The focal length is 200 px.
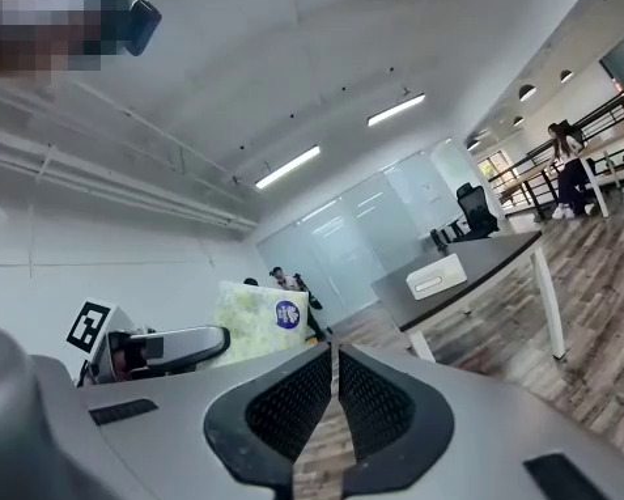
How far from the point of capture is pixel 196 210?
9.027 feet

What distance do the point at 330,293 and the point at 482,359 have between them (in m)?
3.26

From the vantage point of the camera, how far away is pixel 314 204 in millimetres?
4250

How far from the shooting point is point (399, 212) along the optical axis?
12.697 feet

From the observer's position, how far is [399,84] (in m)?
2.98

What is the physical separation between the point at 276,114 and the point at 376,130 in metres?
2.37

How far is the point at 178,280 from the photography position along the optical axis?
2.37 metres

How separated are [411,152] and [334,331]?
4.23 meters

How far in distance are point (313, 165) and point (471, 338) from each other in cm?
422.5

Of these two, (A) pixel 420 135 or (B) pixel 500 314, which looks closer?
(B) pixel 500 314

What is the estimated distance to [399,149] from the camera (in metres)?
3.89

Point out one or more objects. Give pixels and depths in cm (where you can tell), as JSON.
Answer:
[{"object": "small white container", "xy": [437, 280], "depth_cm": 74.2}, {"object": "packet", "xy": [263, 318]}]

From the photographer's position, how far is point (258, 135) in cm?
325.6

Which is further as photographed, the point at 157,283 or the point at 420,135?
the point at 420,135

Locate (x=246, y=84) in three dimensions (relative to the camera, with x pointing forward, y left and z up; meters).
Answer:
(2.230, 0.973, 2.301)

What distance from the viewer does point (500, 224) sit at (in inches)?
126.28

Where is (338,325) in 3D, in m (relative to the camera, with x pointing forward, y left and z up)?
(3.897, -0.521, -1.558)

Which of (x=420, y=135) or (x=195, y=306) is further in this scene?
(x=420, y=135)
